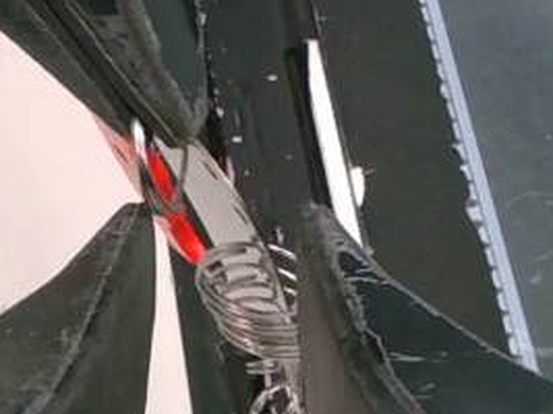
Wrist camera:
At what distance from the camera does the spot at pixel (32, 361) appear in cm? No need to be exact. Number only.
=> 8
At what distance from the camera does the spot at pixel (371, 315) appear in cm? No need to be exact. Number only.
=> 10
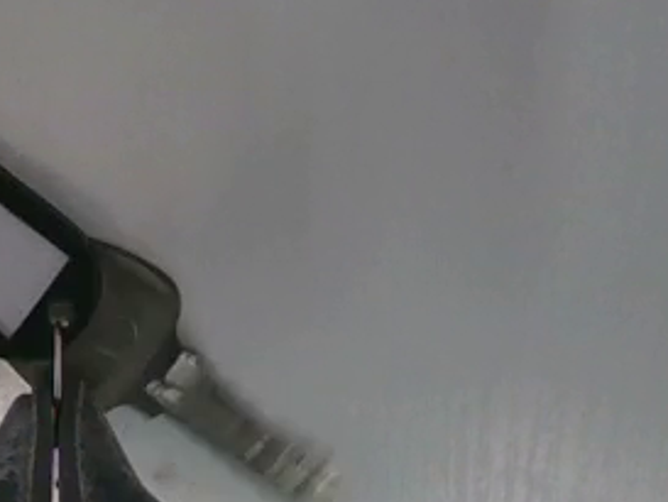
At what distance from the camera does the spot at pixel (253, 400) appear in cm? No need to be exact. Number only.
=> 15
At what distance from the camera does the spot at pixel (622, 383) appear in cm? No need to be exact. Number only.
=> 15
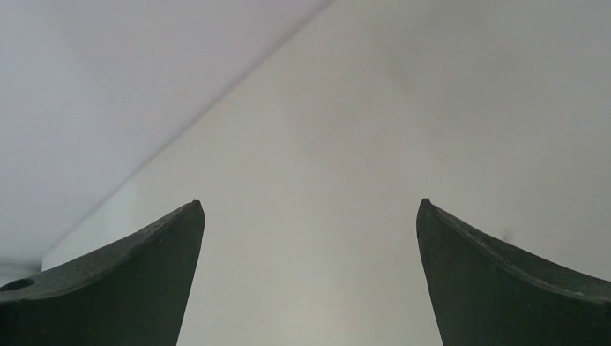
At what distance from the camera does the spot at pixel (540, 193) appear in cm? No need to be exact. Number only.
=> 29
At what distance from the camera does the spot at pixel (298, 197) appear in cm? No need to be exact. Number only.
=> 45
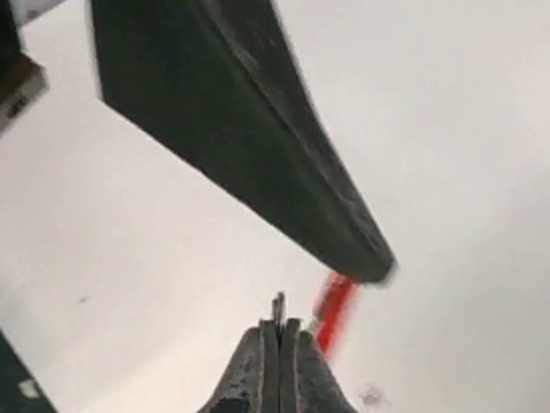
At what distance from the camera does the spot at pixel (27, 256) appear in cm? No need to be exact. Number only.
=> 55
At what distance from the camera does the spot at pixel (548, 61) appear in cm? No need to be exact. Number only.
=> 58
